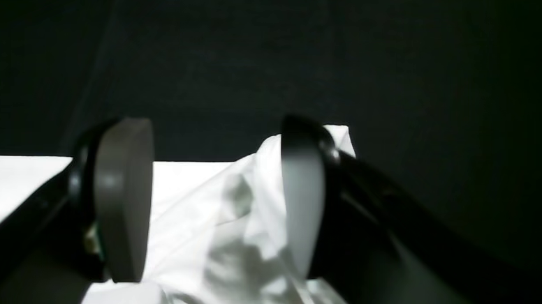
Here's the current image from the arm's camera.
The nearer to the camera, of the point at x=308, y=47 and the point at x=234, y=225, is the point at x=234, y=225.
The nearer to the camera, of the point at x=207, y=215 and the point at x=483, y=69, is the point at x=207, y=215.
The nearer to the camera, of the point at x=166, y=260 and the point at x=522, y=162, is the point at x=166, y=260.
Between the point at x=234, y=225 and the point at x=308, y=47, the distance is 18.6 cm.
